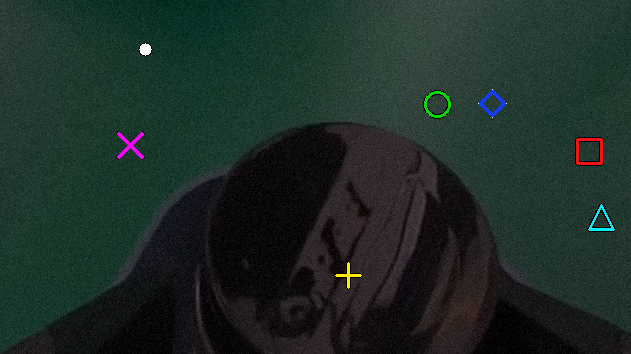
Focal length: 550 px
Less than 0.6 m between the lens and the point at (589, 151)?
Yes.
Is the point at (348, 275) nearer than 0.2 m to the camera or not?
Yes.
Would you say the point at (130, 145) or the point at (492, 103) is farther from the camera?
The point at (492, 103).
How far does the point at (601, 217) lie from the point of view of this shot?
0.238 m.
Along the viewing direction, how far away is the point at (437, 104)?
0.253 m.
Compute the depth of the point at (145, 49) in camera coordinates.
0.239 m.
